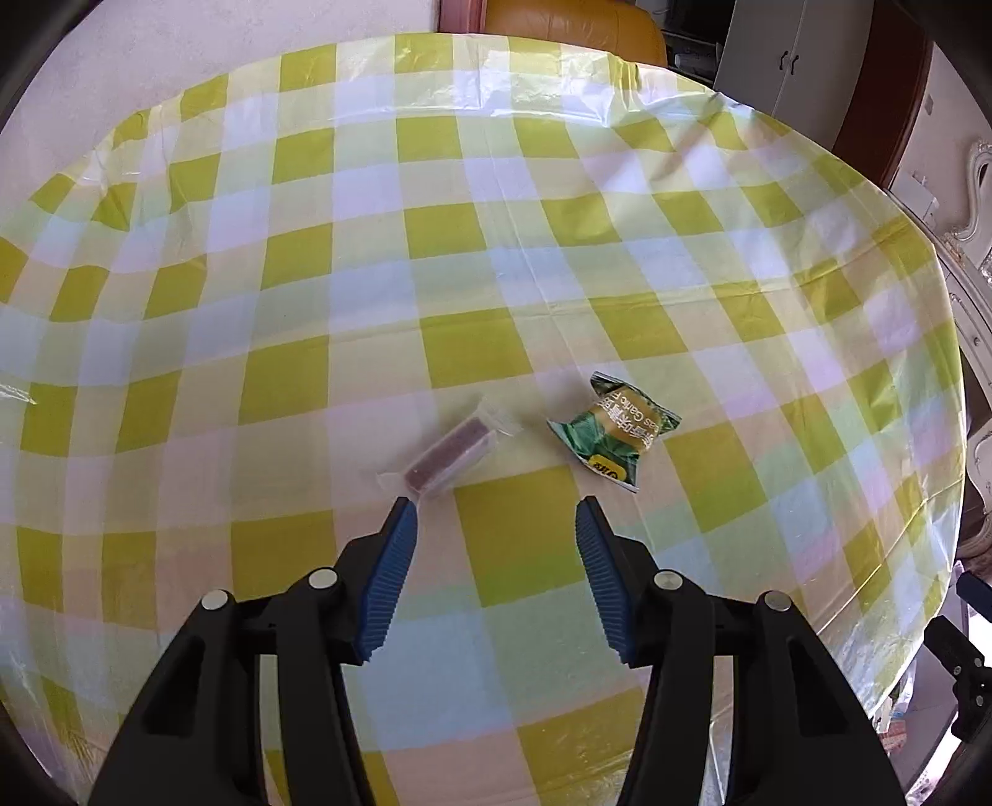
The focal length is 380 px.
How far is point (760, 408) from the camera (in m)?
0.212
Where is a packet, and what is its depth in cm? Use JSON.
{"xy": [477, 434], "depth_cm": 17.4}
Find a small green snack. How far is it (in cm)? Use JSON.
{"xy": [611, 434], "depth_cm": 17.2}
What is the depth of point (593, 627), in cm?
14.0
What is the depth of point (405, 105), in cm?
26.1
